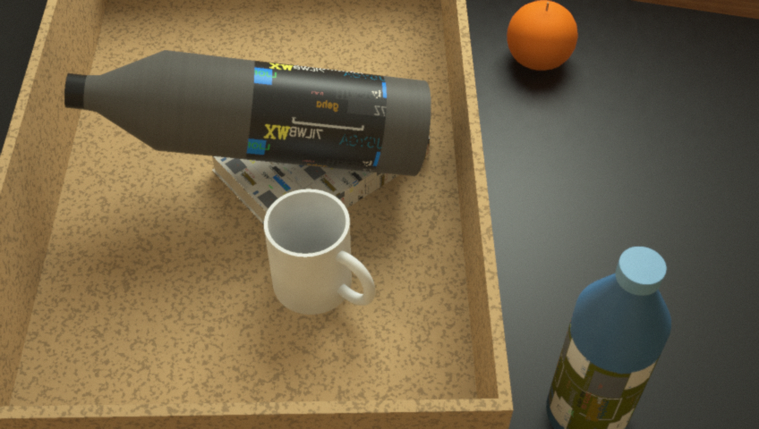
<question>Find the depth of the mug at (317,272).
A: 78 centimeters B: 115 centimeters C: 169 centimeters</question>
<answer>A</answer>
<question>What distance is the spot at pixel (360,335) from the camera at?
A: 82 centimeters B: 808 centimeters C: 376 centimeters D: 175 centimeters</question>
<answer>A</answer>
<question>Camera-to-bottle at (263,111) range?
A: 80 centimeters B: 116 centimeters</question>
<answer>A</answer>
<question>How far does the mug at (317,272) sit from the bottle at (263,111)?
A: 14 centimeters B: 7 centimeters</question>
<answer>A</answer>
<question>Need depth of the spot at pixel (319,25) from the camera.
A: 107 centimeters B: 76 centimeters</question>
<answer>A</answer>
<question>Tell me if the spot at pixel (48,184) is nearer to the camera than 200 centimeters.
A: No B: Yes</question>
<answer>B</answer>
<question>Depth estimate for the spot at pixel (271,83), please.
A: 21 centimeters B: 41 centimeters C: 81 centimeters</question>
<answer>C</answer>
